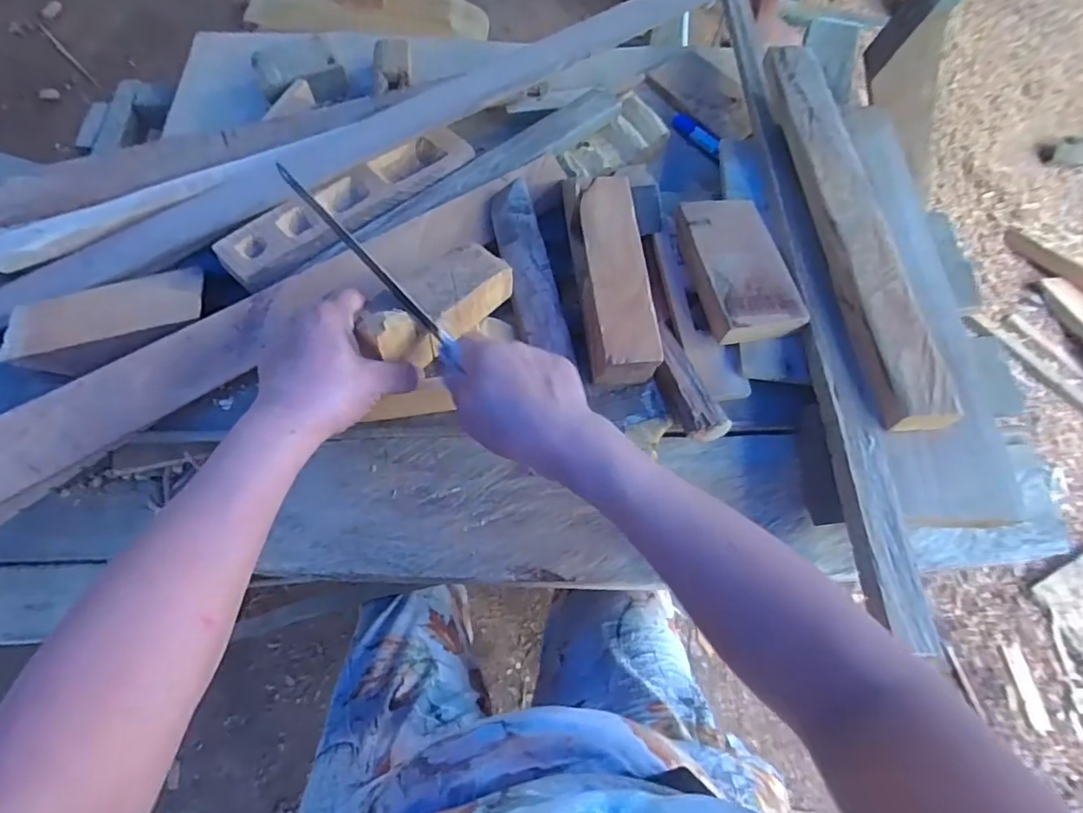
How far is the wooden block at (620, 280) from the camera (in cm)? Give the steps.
Edge pixels: (601, 176), (630, 384)
Physical size ≈ 17.3 cm
Size in the image = √((630 - 601)² + (384 - 176)²) = 210 px
Focal length ≈ 570 px
Distance from the camera = focal length × physical size / size in the image = 570 × 17.3 / 210 = 47.0 cm
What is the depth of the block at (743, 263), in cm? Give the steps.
Edge pixels: (710, 201), (766, 339)
Physical size ≈ 13.3 cm
Size in the image = √((766 - 710)² + (339 - 201)²) = 149 px
Distance from the camera = focal length × physical size / size in the image = 570 × 13.3 / 149 = 50.9 cm
